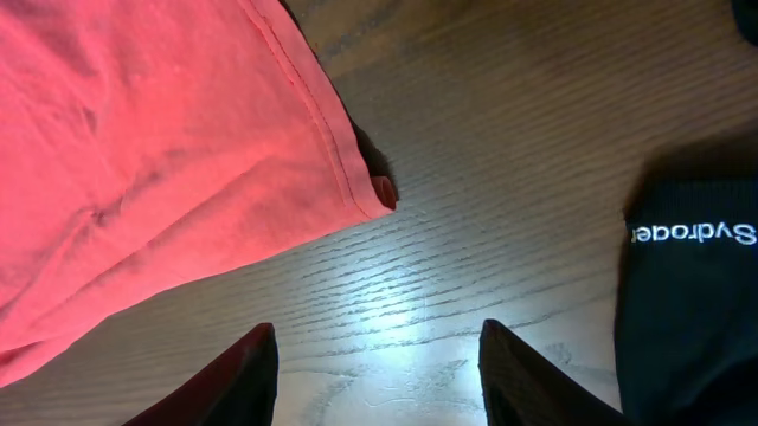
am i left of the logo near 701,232 yes
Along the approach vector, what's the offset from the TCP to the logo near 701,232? The logo near 701,232 is 0.082 m ahead.
